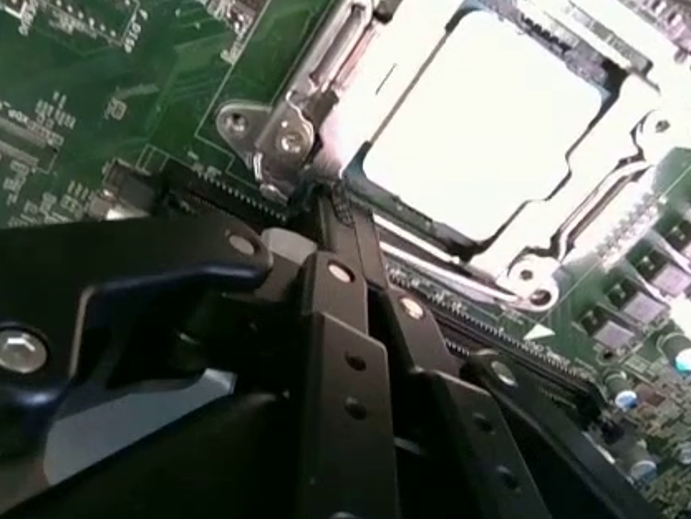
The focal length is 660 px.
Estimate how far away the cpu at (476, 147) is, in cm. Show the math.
True span ≈ 4.4 cm
Edges: (428, 214), (546, 50)
Span in pixels = √((546 - 428)² + (214 - 50)²) = 202 px
Depth = focal length · true span / span in pixels = 660 · 4.4 / 202 = 14.4 cm
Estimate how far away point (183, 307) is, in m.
0.11
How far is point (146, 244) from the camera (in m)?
0.10
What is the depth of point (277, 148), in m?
0.15
